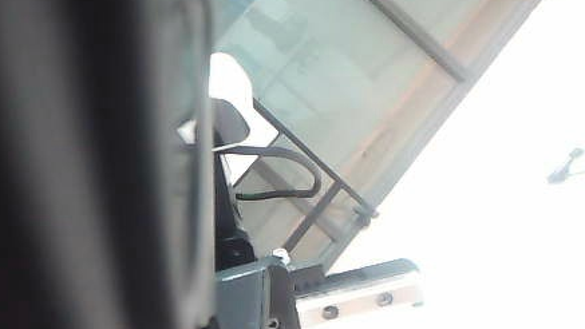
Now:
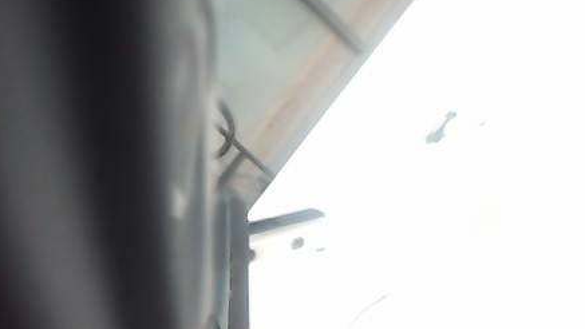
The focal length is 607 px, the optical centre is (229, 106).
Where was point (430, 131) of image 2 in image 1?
[552, 171]
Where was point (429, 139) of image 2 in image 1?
[551, 180]
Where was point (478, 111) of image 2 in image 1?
out of view
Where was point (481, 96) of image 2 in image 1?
out of view
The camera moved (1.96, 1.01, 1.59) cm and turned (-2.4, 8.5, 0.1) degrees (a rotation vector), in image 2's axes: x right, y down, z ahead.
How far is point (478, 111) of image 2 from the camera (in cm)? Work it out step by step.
Match in image 1: out of view, so can't triangulate
Depth ≈ 64.6 cm
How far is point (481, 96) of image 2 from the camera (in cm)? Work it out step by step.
Match in image 1: out of view, so can't triangulate
Depth ≈ 66.3 cm
